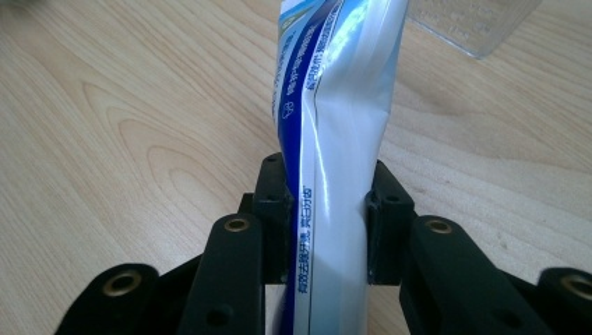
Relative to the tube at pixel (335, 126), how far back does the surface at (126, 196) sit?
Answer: I'd say 8.6cm.
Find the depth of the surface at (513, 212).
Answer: That's 13.9cm.
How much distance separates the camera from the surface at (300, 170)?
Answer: 8.3cm or so.
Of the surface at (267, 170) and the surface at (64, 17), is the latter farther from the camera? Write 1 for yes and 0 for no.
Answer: 1
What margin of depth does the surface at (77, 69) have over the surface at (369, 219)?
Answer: 12.3cm, approximately.
